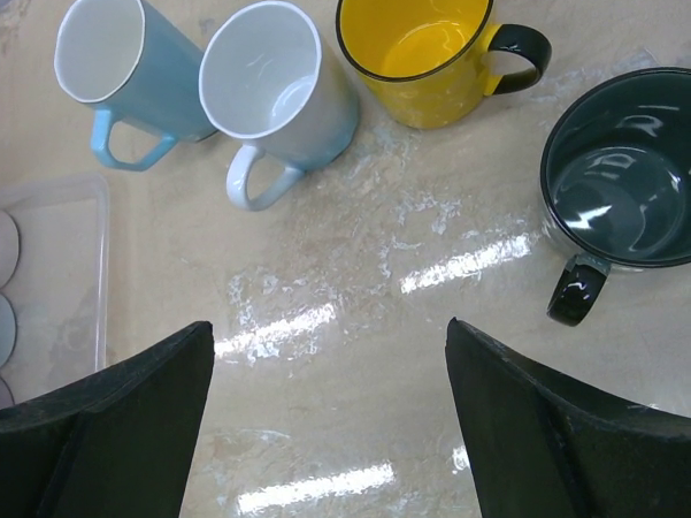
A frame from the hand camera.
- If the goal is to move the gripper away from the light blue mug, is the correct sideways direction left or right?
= right
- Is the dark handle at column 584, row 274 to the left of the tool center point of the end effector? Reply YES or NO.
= NO
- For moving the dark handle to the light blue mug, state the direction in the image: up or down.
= up
